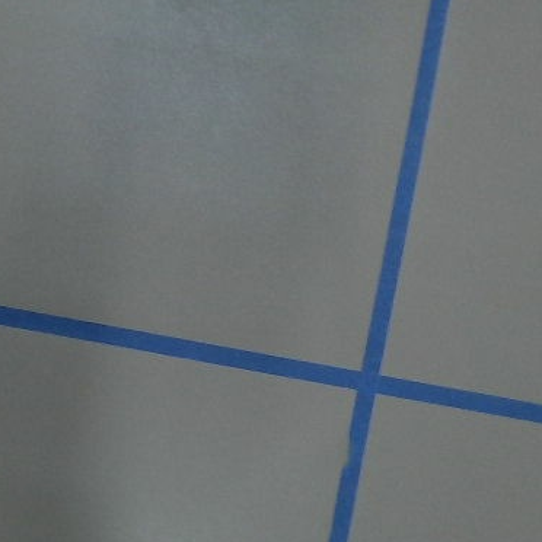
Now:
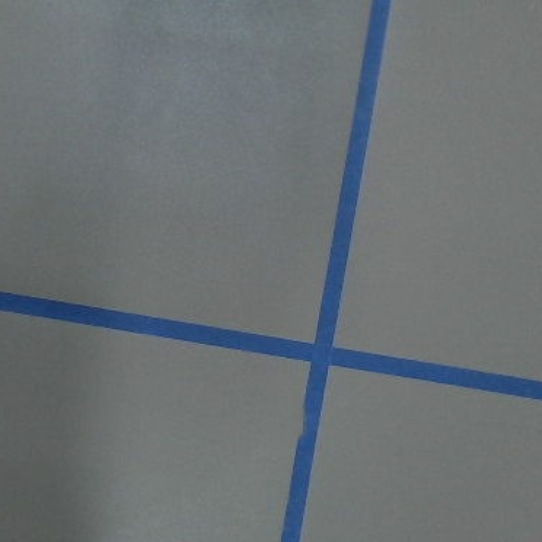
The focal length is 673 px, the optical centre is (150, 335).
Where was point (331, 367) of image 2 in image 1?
[378, 396]
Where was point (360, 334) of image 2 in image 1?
[410, 363]
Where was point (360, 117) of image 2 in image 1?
[412, 141]
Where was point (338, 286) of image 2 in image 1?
[387, 313]
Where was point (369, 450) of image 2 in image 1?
[415, 481]
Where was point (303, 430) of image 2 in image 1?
[348, 459]
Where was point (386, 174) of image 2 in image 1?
[438, 199]
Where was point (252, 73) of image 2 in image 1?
[303, 94]
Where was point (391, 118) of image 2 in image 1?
[443, 143]
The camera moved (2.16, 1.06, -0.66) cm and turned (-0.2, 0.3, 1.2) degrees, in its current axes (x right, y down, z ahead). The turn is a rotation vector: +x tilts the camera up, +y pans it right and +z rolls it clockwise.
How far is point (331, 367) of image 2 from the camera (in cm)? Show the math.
Match in image 1: (378, 396)
Lens distortion: small
With the camera's turn undone = (378, 396) rotated by (0.2, -0.3, -1.2) degrees = (375, 389)
Shift in x = 375 - 331 = 44 px
Pixels from centre = 375 - 150 = 225 px
Depth = (focal length × move right - pixels from centre × move ahead) / shift = (673 × 2.16 - 225 × (-0.66)) / 44 = (1453.68 - (-148.5)) / 44 = 1602.18 / 44 = 36.4 cm
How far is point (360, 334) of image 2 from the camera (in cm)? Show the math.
Match in image 1: (410, 363)
Lens distortion: small
With the camera's turn undone = (410, 363) rotated by (0.2, -0.3, -1.2) degrees = (406, 355)
Shift in x = 406 - 360 = 46 px
Pixels from centre = 406 - 150 = 256 px
Depth = (focal length × move right - pixels from centre × move ahead) / shift = (673 × 2.16 - 256 × (-0.66)) / 46 = (1453.68 - (-168.96)) / 46 = 1622.64 / 46 = 35.3 cm
